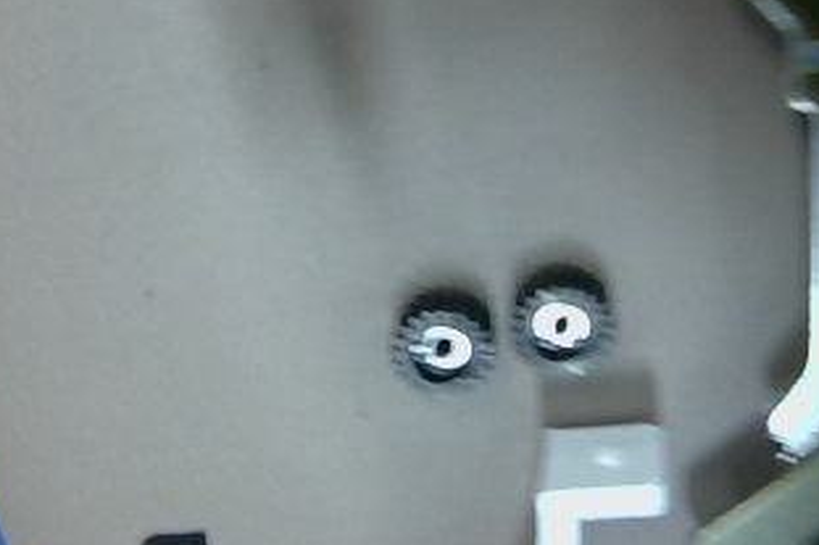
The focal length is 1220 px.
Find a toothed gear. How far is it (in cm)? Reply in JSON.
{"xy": [441, 340], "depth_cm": 25.8}
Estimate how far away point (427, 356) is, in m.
0.259
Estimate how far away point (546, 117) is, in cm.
24.4
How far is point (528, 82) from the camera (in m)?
0.242
